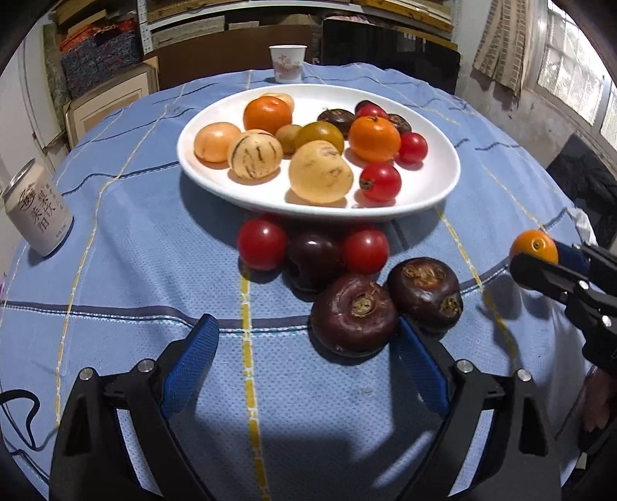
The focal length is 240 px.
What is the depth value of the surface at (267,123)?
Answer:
Approximately 18.3cm.
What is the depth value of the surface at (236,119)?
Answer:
Approximately 22.5cm.
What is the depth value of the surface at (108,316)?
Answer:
Approximately 11.1cm.
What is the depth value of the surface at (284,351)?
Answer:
Approximately 11.1cm.
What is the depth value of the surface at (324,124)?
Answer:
Approximately 16.2cm.
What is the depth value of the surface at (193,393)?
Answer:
Approximately 9.3cm.
